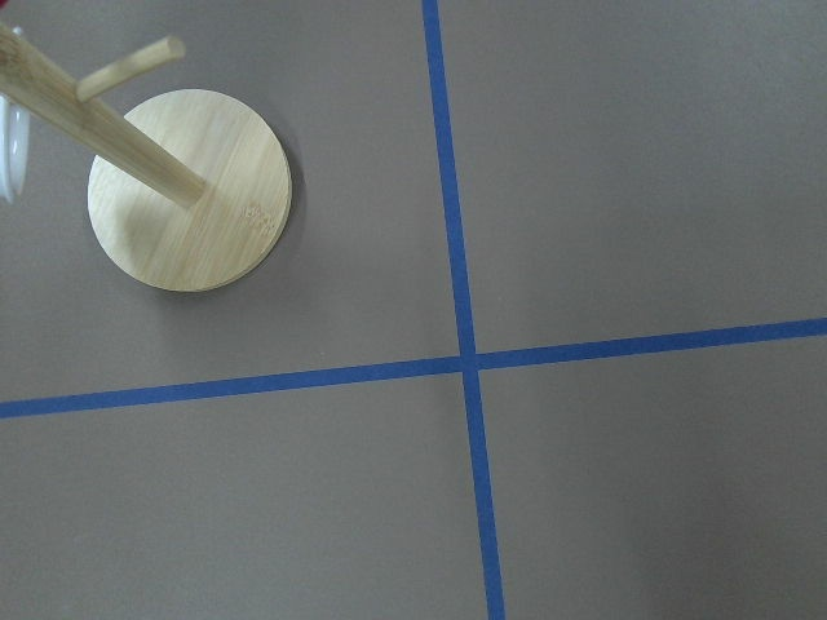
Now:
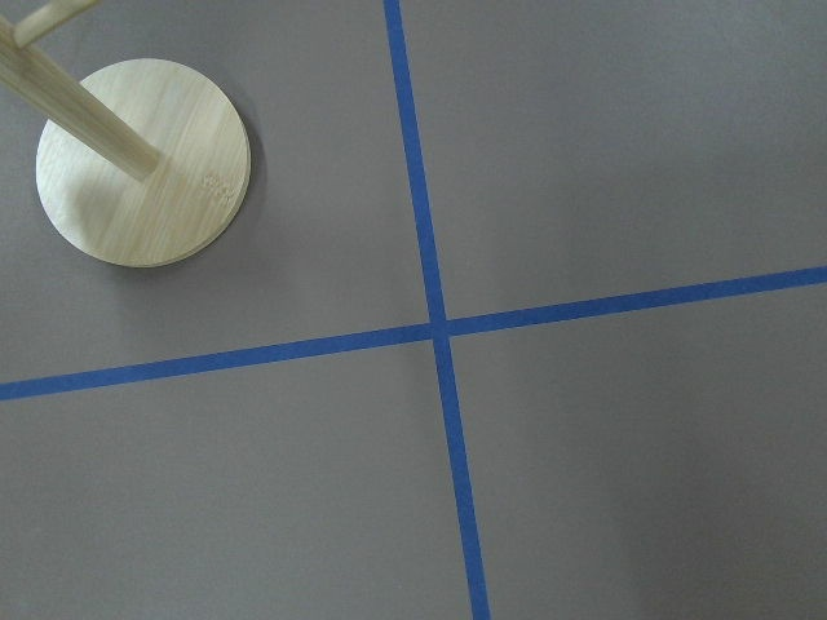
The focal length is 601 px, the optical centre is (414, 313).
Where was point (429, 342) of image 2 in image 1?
[459, 375]
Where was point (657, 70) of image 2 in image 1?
[697, 110]
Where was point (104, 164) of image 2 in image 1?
[151, 193]
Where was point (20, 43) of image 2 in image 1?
[81, 98]
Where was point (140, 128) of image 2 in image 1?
[186, 157]
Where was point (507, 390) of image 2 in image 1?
[533, 425]
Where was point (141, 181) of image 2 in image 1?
[186, 209]
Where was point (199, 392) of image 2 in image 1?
[236, 413]
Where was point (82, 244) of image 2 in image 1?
[129, 268]
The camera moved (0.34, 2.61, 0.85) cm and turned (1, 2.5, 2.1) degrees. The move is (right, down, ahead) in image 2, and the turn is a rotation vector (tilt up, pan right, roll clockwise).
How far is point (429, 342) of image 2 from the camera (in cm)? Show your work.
In image 1: (459, 375)
Lens distortion: small
With the camera's turn undone = (459, 375) rotated by (-1, -2.5, -2.1) degrees = (435, 384)
Parallax in y = 384 - 342 = 42 px
Pixels from centre = 384 - 313 = 71 px
Depth = (focal length × move down - pixels from centre × move ahead) / parallax = (601 × 2.61 - 71 × 0.85) / 42 = (1568.61 - 60.35) / 42 = 1508.26 / 42 = 35.9 cm
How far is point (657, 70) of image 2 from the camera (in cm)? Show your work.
In image 1: (697, 110)
Lens distortion: small
With the camera's turn undone = (697, 110) rotated by (-1, -2.5, -2.1) degrees = (657, 116)
Parallax in y = 116 - 70 = 46 px
Pixels from centre = 116 - 313 = -197 px
Depth = (focal length × move down - pixels from centre × move ahead) / parallax = (601 × 2.61 - (-197) × 0.85) / 46 = (1568.61 - (-167.45)) / 46 = 1736.06 / 46 = 37.7 cm
